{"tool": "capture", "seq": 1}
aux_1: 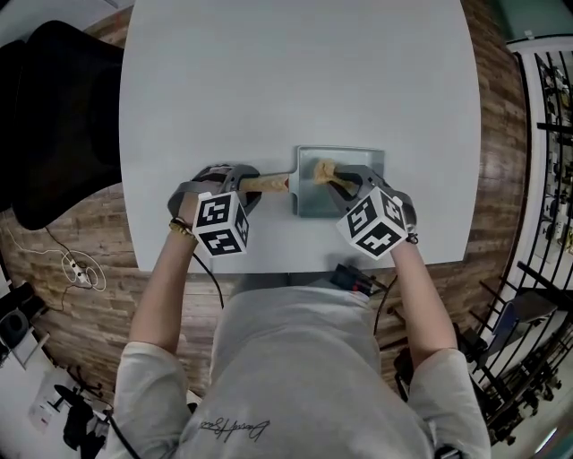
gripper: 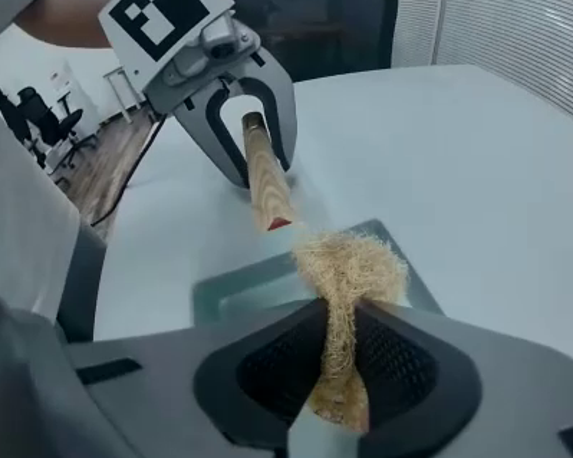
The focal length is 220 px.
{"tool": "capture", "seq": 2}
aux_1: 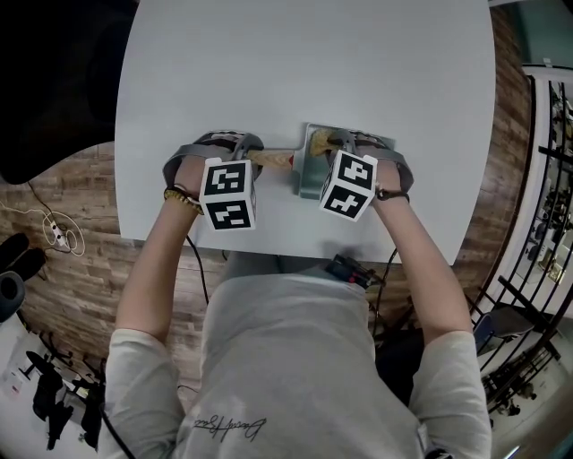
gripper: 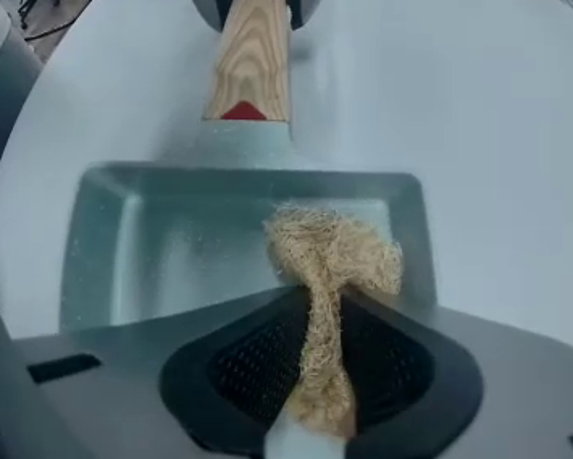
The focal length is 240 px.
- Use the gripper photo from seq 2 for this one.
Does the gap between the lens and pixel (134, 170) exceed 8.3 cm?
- yep
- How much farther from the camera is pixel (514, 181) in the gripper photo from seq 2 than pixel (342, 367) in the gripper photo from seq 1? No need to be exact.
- 2 cm
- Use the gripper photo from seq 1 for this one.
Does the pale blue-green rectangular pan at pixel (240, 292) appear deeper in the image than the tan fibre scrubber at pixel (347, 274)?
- yep
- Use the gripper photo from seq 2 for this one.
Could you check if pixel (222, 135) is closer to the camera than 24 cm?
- yep
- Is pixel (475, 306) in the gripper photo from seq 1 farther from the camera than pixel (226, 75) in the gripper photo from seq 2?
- yep
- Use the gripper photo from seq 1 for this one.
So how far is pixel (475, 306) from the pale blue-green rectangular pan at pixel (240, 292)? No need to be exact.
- 20 cm
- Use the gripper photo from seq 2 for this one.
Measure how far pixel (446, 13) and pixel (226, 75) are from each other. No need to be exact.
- 23 cm
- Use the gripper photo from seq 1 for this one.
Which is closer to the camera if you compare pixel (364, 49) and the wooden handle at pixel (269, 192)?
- the wooden handle at pixel (269, 192)
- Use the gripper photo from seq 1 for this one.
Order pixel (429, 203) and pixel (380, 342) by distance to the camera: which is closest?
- pixel (380, 342)
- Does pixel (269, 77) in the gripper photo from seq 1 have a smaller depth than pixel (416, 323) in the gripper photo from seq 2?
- nope
